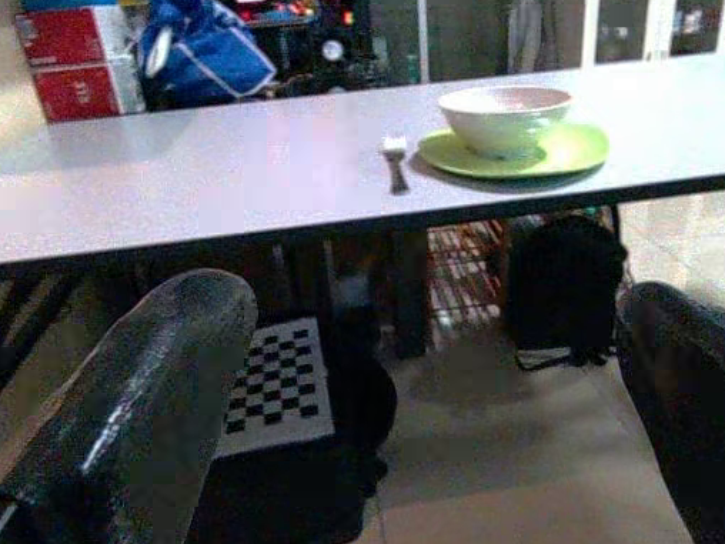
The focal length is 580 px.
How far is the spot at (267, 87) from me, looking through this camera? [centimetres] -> 122.6 cm
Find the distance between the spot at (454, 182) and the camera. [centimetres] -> 59.6 cm
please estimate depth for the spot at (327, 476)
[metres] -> 0.933 m
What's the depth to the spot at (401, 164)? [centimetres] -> 66.0 cm
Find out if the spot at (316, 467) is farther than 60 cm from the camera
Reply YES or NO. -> YES
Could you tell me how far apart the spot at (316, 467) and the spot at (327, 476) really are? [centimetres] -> 2.6 cm
